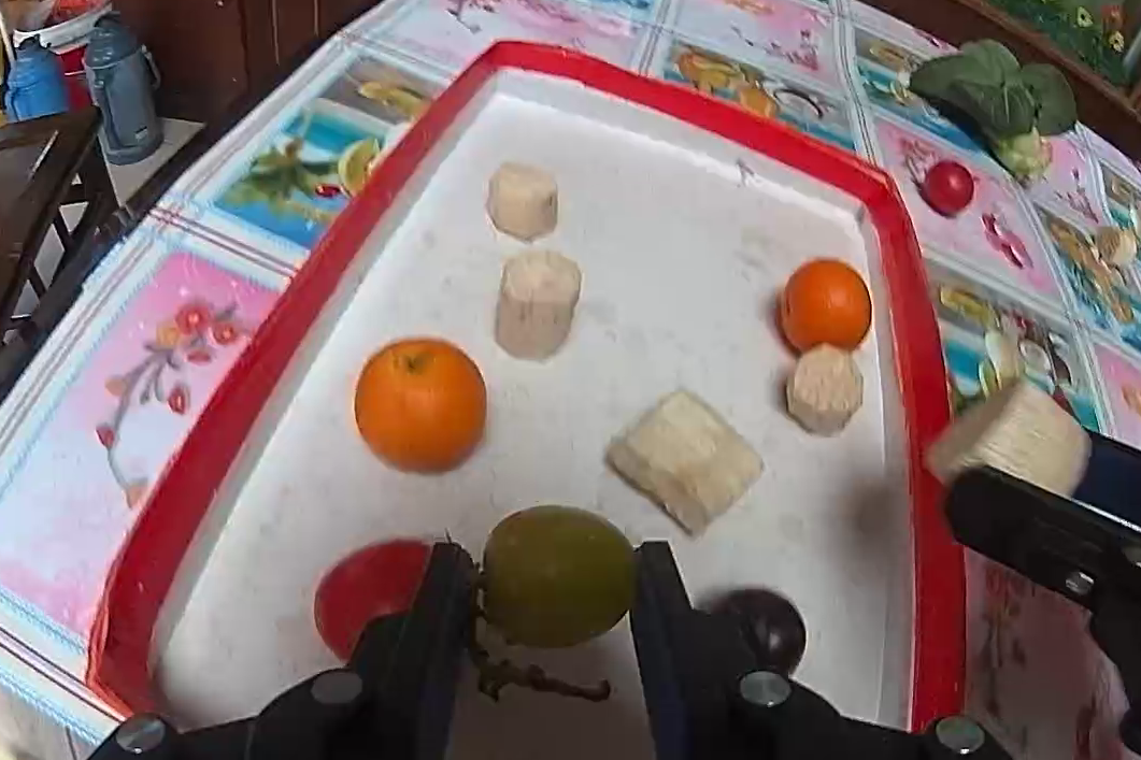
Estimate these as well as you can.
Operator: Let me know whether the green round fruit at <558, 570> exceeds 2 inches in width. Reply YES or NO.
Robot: NO
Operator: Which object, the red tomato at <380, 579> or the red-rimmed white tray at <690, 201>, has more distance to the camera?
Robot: The red-rimmed white tray
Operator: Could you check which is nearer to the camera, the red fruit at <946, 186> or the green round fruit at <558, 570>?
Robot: The green round fruit
